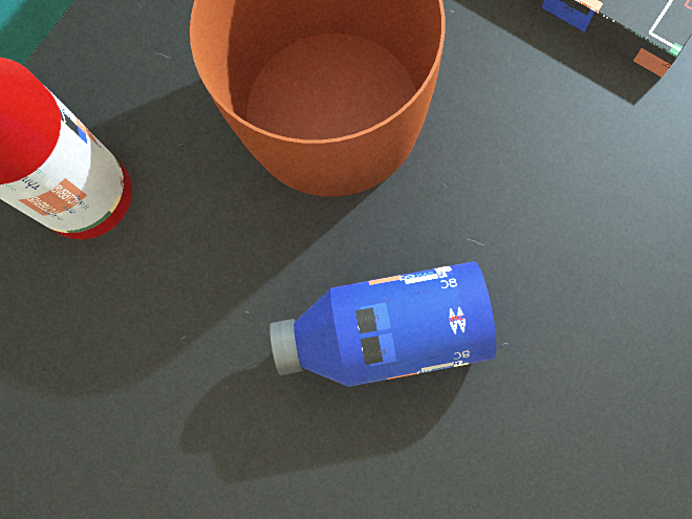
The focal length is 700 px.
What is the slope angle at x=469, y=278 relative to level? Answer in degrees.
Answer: about 33 degrees
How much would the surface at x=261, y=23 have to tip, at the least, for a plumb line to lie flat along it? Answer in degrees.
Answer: about 6 degrees
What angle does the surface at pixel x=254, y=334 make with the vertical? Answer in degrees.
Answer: about 90 degrees
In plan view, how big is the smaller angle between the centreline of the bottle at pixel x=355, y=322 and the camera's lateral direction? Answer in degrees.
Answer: about 10 degrees
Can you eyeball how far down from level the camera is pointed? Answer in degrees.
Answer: about 75 degrees
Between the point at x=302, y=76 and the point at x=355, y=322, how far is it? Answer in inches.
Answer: about 7 inches
